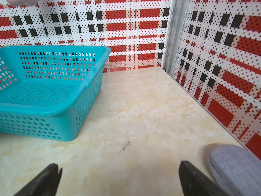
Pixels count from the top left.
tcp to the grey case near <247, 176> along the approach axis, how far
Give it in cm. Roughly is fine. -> 4
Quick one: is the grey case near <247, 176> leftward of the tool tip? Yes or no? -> no
